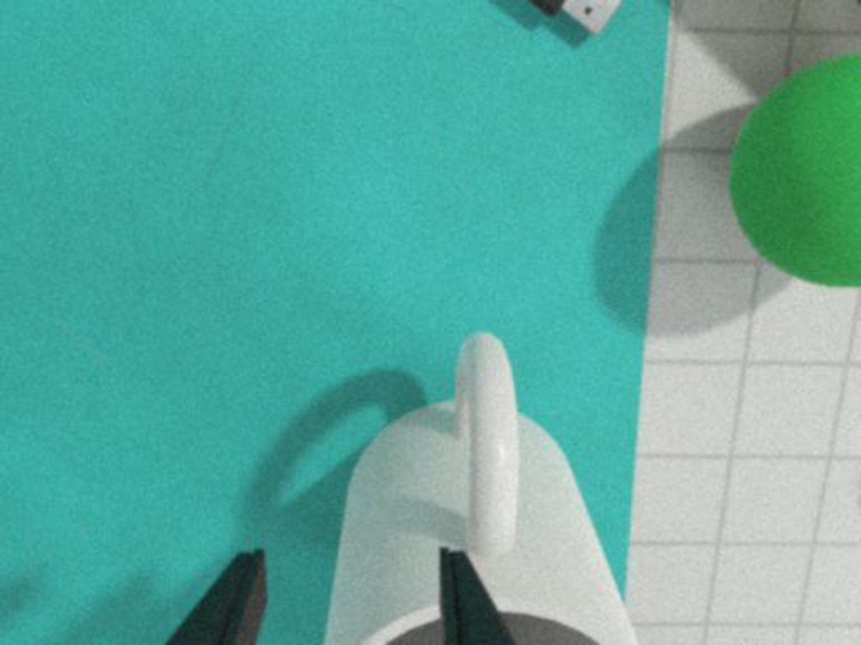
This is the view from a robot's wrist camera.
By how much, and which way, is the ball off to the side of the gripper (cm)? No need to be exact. It's 10 cm right.
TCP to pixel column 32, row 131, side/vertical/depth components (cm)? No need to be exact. To get to pixel column 32, row 131: 9 cm left, 7 cm up and 10 cm forward.
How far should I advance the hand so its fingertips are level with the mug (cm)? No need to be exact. Close to 4 cm.
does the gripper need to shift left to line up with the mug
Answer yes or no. no
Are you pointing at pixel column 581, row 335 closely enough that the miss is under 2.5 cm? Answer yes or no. no
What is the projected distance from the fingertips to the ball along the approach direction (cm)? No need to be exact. 6 cm.
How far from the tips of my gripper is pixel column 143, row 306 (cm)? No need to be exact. Estimated at 13 cm.
